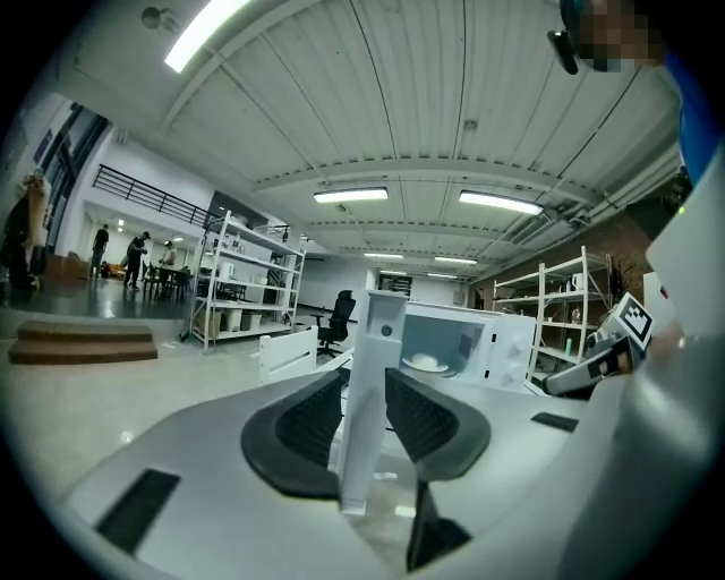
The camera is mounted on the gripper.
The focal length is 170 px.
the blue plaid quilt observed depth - can't see any blue plaid quilt
camera range to pixel x=462, y=214 - 2.91 metres
pixel of the dish - x=426, y=363
